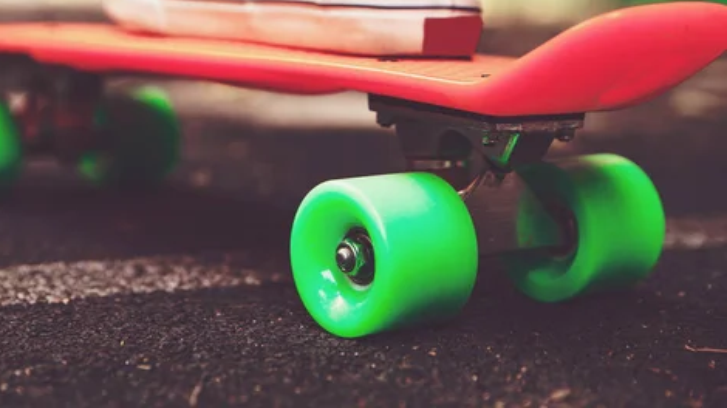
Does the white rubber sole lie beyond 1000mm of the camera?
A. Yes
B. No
B

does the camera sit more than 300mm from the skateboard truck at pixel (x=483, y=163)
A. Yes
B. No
A

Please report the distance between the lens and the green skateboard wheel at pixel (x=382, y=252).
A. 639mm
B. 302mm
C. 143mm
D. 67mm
A

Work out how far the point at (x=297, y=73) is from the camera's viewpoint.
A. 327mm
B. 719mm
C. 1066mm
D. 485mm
B

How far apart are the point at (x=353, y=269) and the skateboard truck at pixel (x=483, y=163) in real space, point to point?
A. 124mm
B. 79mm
B

